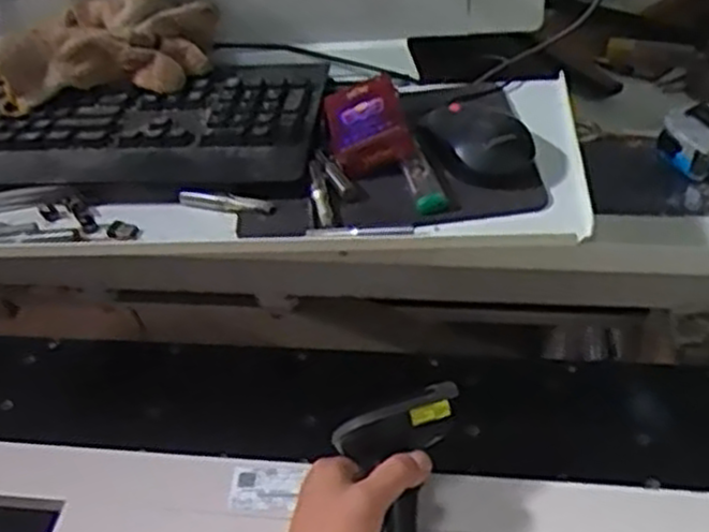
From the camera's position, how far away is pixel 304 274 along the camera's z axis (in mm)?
1116

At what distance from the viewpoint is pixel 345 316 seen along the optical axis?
4.415ft

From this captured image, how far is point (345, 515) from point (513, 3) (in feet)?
1.430

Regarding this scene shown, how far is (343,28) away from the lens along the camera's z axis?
0.845 metres

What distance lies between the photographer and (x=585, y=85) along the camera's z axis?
2.789 feet

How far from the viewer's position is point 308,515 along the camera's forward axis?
59.4cm

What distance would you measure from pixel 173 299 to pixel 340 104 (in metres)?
0.695

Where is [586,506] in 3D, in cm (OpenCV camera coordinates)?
(17.8, 18.5, 66.0)

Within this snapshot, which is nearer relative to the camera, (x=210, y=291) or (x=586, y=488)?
(x=586, y=488)

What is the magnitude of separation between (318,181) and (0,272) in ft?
2.496

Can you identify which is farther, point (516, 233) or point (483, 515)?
point (483, 515)

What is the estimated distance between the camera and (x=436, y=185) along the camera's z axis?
61.6 centimetres

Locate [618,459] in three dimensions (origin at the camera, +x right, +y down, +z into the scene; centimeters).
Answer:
(21.7, 15.9, 70.8)

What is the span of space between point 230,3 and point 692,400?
557 mm

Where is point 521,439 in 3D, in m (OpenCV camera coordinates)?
(0.145, 0.150, 0.742)

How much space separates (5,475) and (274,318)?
1.964ft

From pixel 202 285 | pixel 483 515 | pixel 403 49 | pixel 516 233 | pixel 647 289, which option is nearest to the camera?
pixel 516 233

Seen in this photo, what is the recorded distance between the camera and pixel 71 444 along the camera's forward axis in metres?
0.754

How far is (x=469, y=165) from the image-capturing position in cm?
62.5

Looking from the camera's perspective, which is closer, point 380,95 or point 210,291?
point 380,95

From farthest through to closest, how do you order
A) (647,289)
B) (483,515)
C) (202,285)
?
(202,285) > (647,289) > (483,515)

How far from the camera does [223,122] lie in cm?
68.8

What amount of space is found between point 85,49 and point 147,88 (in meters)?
0.061
